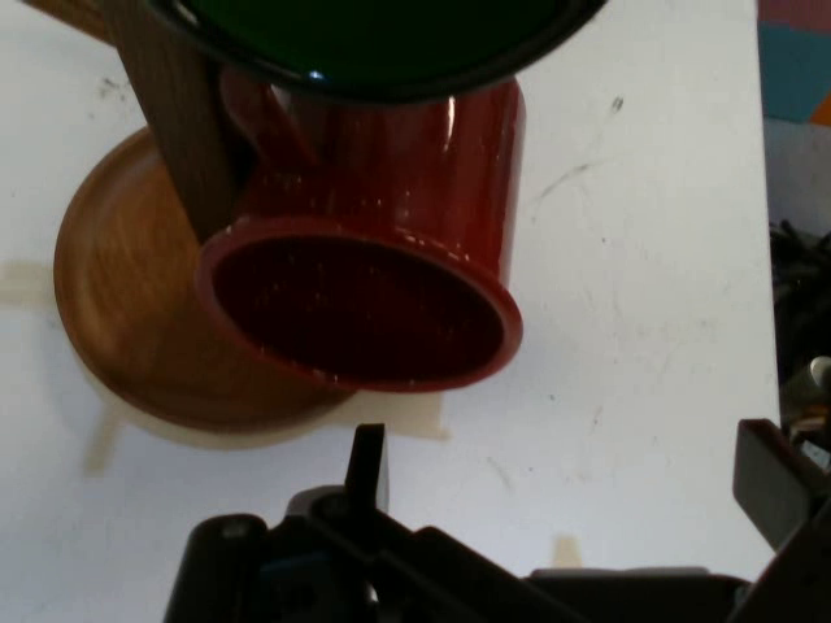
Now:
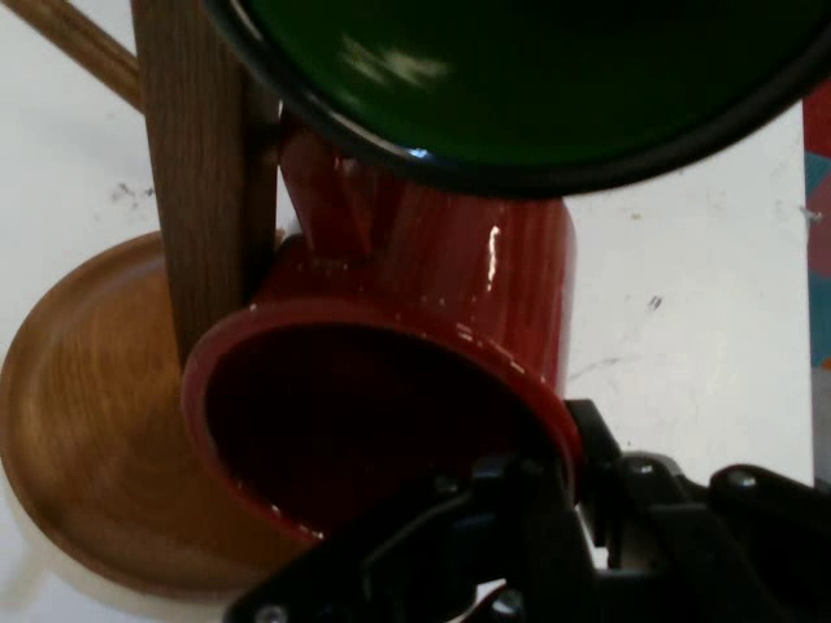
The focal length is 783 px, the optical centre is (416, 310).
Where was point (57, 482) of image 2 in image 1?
[124, 357]
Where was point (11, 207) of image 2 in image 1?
[13, 121]
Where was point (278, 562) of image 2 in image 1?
[318, 390]
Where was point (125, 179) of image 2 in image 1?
[107, 74]
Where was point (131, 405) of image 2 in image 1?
[168, 284]
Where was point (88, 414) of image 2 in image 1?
[135, 298]
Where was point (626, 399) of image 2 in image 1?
[597, 203]
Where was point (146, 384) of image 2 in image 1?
[175, 265]
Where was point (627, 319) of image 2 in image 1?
[593, 128]
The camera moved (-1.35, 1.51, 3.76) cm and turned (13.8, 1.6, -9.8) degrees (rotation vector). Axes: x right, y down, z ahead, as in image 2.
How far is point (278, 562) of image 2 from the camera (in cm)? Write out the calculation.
In image 1: (318, 390)
Lens distortion: small
With the camera's turn undone = (318, 390) rotated by (-13.8, -1.6, 9.8) degrees = (260, 568)
Parallax in x = 260 - 278 = -18 px
Pixels from centre = 260 - 416 = -156 px
Depth = (focal length * move right - pixels from centre * move ahead) / parallax = (783 * (-1.35) - (-156) * 3.76) / (-18) = (-1057.05 - (-586.56)) / (-18) = -470.49 / (-18) = 26.1 cm
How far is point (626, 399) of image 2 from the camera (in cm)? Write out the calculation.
In image 1: (597, 203)
Lens distortion: small
With the camera's turn undone = (597, 203) rotated by (-13.8, -1.6, 9.8) degrees = (574, 422)
Parallax in x = 574 - 626 = -52 px
Pixels from centre = 574 - 416 = 158 px
Depth = (focal length * move right - pixels from centre * move ahead) / parallax = (783 * (-1.35) - 158 * 3.76) / (-52) = (-1057.05 - 594.08) / (-52) = -1651.13 / (-52) = 31.8 cm
